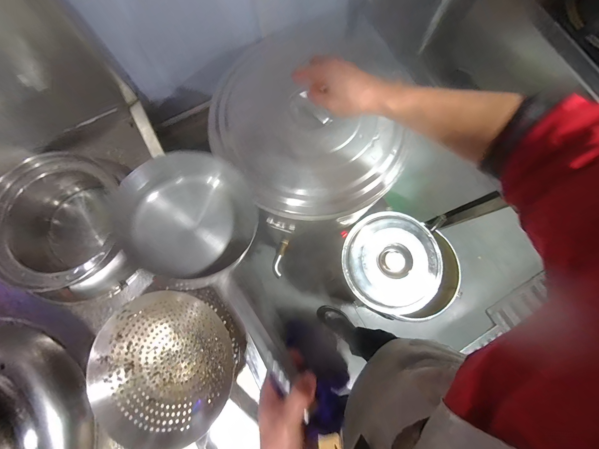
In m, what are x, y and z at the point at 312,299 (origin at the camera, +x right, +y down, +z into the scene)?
(0.069, 0.399, 1.353)

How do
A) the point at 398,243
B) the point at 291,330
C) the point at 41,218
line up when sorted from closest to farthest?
the point at 41,218
the point at 398,243
the point at 291,330

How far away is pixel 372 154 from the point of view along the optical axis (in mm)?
633

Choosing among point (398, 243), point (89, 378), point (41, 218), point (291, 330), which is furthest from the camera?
point (291, 330)

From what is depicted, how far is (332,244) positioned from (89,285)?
0.98 meters

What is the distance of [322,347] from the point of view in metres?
1.30

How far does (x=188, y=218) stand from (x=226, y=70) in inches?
27.08

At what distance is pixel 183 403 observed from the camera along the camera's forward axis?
0.55 meters

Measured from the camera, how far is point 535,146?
0.913 feet

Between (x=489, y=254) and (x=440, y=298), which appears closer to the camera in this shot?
(x=440, y=298)

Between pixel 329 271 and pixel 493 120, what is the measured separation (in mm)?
1099

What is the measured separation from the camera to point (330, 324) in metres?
1.30

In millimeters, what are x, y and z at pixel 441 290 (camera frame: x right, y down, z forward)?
(509, 237, 910)

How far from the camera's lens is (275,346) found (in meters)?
0.33

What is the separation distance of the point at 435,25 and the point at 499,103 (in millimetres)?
486

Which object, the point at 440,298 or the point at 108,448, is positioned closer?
the point at 108,448

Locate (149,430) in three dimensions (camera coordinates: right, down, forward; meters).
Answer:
(-0.302, 0.415, 0.514)

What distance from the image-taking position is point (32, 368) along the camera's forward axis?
21.30 inches

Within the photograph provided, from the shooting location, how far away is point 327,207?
0.62 metres

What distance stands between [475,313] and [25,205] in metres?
1.93

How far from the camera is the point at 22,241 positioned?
599 mm

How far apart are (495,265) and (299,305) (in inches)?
43.43
